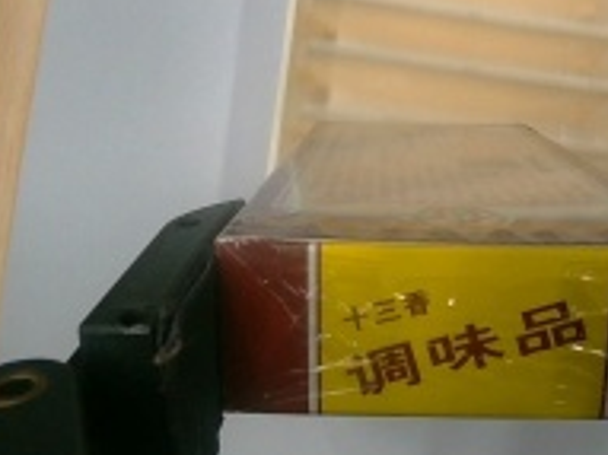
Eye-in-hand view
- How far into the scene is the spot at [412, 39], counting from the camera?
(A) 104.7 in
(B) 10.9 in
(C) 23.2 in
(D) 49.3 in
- B
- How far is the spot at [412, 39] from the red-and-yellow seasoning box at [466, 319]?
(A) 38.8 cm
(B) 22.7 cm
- B
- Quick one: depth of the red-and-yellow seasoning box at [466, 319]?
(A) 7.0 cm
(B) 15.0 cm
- A
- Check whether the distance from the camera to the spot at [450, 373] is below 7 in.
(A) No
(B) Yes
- B
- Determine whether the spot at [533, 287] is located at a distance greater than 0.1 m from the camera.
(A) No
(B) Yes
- A
